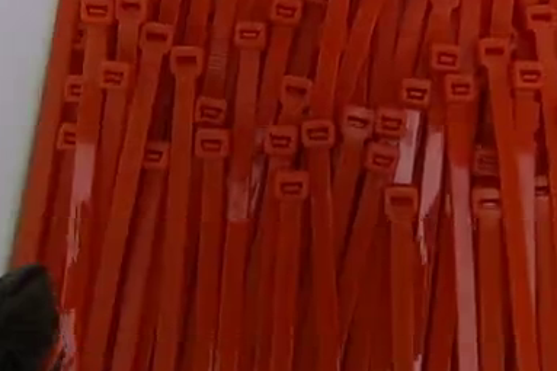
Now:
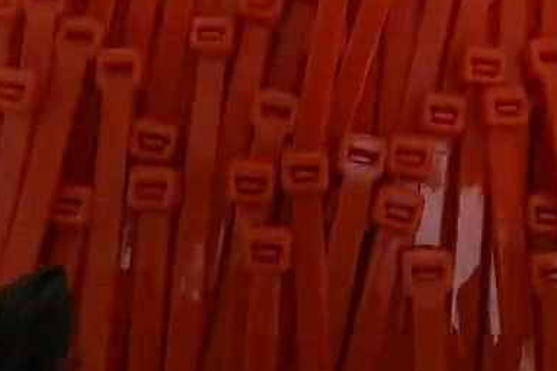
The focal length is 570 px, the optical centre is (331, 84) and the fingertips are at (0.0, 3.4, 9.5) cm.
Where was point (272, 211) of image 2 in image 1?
[295, 159]
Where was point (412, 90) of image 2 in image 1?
[394, 72]
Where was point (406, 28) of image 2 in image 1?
[391, 27]
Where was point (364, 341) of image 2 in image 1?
[358, 247]
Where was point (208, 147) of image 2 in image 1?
[249, 114]
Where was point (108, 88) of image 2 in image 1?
[178, 74]
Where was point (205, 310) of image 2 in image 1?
[249, 226]
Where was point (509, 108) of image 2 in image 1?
[462, 89]
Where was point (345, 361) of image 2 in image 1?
[345, 258]
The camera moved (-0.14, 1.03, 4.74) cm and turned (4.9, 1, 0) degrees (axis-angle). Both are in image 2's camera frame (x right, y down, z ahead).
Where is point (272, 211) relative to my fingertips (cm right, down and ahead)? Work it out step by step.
In image 1: (295, 159)
Lens distortion: small
Without the rotation = (295, 159) rotated by (-4.9, -1, 0) degrees = (284, 209)
Parallax in x = 284 - 272 = 12 px
Pixels from centre = 284 - 331 = -47 px
Depth = (focal length * move right - pixels from centre * move ahead) / parallax = (570 * (-0.14) - (-47) * 4.74) / 12 = (-79.8 - (-222.78)) / 12 = 142.98 / 12 = 11.9 cm
Right of the camera = (x - centre x) * depth / focal length = (272 - 331) * 11.9 / 570 = -1.2 cm
Down from the camera = (y - centre y) * depth / focal length = (211 - 84) * 11.9 / 570 = 2.7 cm
Offset = (right, down, depth) - fingertips = (-1.2, 2.7, 11.9) - (0.0, 3.4, 9.5) = (-1.2, -0.7, 2.4) cm
Would closing now pinch that exact spot? no
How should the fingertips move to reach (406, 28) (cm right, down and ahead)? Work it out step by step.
In image 1: (391, 27)
Lens distortion: small
Without the rotation = (391, 27) rotated by (-4.9, -1, 0) degrees = (381, 76)
Parallax in y = 76 - 28 = 48 px
Pixels from centre = 76 - 84 = -8 px
Depth = (focal length * move down - pixels from centre * move ahead) / parallax = (570 * 1.03 - (-8) * 4.74) / 48 = (587.1 - (-37.92)) / 48 = 625.02 / 48 = 13.0 cm
Right of the camera = (x - centre x) * depth / focal length = (406 - 331) * 13.0 / 570 = 1.7 cm
Down from the camera = (y - centre y) * depth / focal length = (28 - 84) * 13.0 / 570 = -1.3 cm
Offset = (right, down, depth) - fingertips = (1.7, -1.3, 13.0) - (0.0, 3.4, 9.5) = (1.7, -4.7, 3.5) cm
Would closing now pinch that exact spot? no
